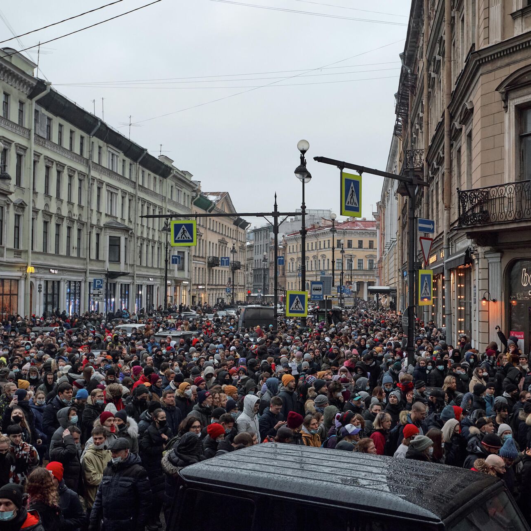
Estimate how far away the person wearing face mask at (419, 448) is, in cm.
728.1
